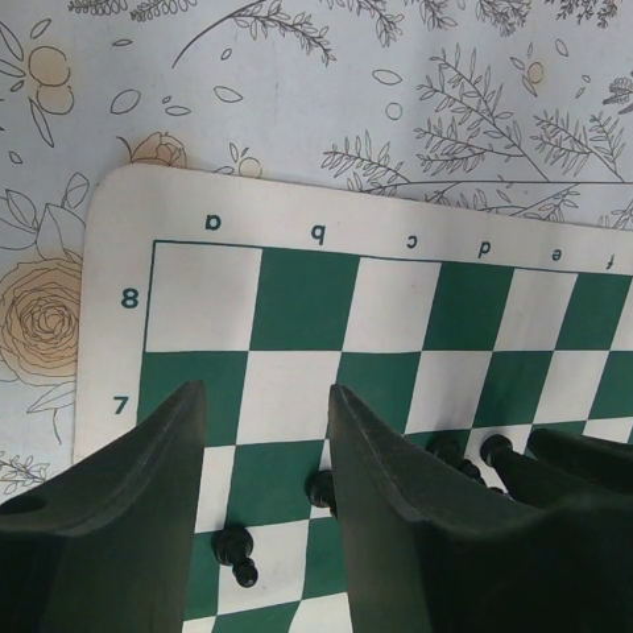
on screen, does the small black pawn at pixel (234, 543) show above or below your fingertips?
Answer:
below
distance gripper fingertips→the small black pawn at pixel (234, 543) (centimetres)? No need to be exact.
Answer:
9 cm
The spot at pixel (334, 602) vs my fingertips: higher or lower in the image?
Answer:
lower
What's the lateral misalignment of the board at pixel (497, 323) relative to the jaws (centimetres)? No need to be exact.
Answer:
10 cm to the right
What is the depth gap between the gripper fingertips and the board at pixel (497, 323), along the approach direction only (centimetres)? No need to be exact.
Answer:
7 cm
